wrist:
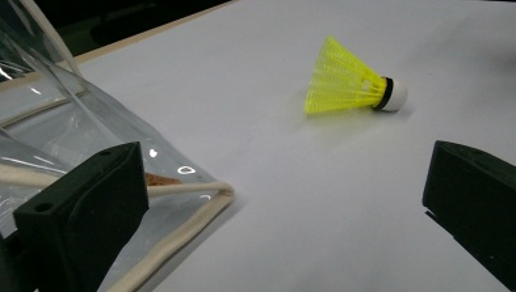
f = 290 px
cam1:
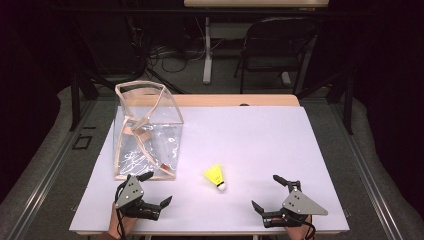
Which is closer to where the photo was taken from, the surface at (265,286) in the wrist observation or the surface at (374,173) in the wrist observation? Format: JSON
{"answer": "surface at (265,286) in the wrist observation"}
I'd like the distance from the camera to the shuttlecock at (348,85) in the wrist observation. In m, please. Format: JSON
{"answer_m": 0.228}
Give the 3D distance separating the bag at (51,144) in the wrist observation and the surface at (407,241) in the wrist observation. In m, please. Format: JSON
{"answer_m": 0.278}
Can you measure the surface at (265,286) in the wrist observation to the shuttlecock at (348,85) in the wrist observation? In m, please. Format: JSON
{"answer_m": 0.163}
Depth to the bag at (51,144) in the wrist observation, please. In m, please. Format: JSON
{"answer_m": 0.244}
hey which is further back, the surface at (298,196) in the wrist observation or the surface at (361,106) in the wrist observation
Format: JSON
{"answer": "surface at (361,106) in the wrist observation"}
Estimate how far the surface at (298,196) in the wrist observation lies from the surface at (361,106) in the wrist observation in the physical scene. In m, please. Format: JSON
{"answer_m": 0.119}
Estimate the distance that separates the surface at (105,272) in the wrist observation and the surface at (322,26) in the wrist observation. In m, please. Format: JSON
{"answer_m": 0.422}
